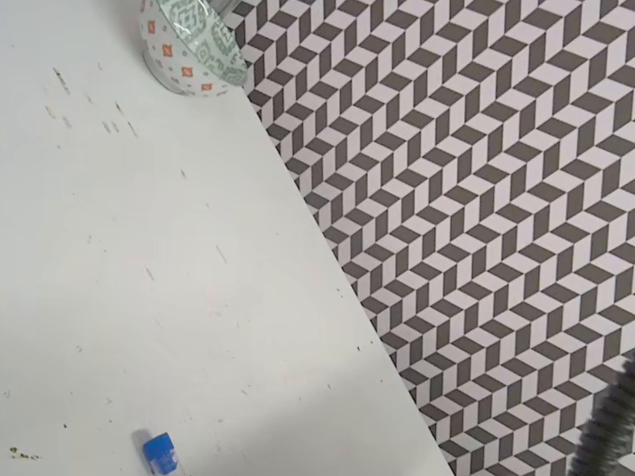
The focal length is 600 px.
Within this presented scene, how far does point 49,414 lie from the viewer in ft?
0.96

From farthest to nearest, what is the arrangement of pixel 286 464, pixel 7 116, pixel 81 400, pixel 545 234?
pixel 545 234, pixel 286 464, pixel 7 116, pixel 81 400

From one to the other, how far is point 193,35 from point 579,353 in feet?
1.72

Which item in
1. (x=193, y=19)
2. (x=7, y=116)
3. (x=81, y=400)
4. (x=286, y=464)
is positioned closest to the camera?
(x=81, y=400)

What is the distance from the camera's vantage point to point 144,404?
351 mm

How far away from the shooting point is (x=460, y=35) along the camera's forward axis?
0.71m

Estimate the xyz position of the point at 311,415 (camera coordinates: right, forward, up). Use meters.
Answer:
(-0.006, 0.504, -0.146)

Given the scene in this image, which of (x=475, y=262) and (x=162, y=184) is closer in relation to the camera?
(x=162, y=184)

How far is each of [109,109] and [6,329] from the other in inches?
9.34

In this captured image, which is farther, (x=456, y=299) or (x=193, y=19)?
(x=456, y=299)

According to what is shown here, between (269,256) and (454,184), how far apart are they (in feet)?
0.82

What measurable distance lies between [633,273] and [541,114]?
0.611ft

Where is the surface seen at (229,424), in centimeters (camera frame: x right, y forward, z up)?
(-6.2, 40.5, -12.6)

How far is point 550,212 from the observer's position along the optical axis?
26.83 inches

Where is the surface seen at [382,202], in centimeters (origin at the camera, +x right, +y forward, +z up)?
(7.8, 74.4, 3.6)

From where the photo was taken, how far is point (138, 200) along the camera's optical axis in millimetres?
454

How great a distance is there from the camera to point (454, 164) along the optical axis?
71.4cm

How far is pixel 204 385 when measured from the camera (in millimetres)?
406

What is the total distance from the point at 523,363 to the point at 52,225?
540mm

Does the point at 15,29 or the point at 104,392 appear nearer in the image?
the point at 104,392

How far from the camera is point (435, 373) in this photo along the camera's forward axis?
730 mm

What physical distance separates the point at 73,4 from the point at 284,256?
29.3 centimetres

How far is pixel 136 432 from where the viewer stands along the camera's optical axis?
33.3 centimetres
